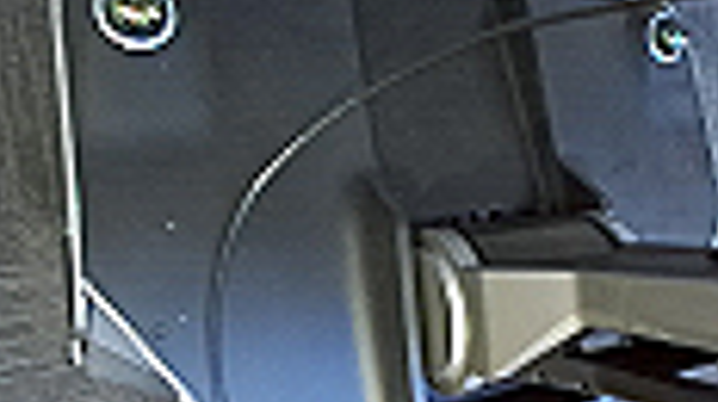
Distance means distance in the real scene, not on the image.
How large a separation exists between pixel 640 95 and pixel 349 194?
14.05 inches

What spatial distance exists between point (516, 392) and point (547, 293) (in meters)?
0.214

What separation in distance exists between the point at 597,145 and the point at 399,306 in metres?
0.287

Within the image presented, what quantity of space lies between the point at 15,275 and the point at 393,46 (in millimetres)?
473

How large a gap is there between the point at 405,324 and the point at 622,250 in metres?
0.168

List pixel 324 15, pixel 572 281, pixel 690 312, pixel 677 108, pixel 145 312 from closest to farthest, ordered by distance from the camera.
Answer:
pixel 690 312 < pixel 572 281 < pixel 145 312 < pixel 324 15 < pixel 677 108

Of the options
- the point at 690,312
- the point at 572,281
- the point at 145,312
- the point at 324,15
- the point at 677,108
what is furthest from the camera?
the point at 677,108

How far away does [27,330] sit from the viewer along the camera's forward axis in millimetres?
619

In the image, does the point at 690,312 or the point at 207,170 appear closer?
the point at 690,312

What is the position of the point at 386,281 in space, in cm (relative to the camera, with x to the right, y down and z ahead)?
(2.2, 6.3, 43.0)

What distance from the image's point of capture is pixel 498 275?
0.341 m

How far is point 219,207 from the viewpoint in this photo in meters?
0.420

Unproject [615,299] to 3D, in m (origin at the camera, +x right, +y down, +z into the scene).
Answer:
(0.131, 0.051, 0.273)

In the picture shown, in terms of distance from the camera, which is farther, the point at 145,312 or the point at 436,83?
the point at 436,83

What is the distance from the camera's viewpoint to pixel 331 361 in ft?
1.374

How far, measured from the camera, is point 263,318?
1.350 ft

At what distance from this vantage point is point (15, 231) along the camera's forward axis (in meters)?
0.628

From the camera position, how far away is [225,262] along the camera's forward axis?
1.351 feet

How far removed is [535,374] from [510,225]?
132mm

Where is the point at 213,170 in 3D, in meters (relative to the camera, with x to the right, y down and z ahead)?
(-0.108, -0.023, 0.424)

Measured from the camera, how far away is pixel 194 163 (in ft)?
1.380

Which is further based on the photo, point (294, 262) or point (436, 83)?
point (436, 83)

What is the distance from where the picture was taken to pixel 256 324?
40.9 cm
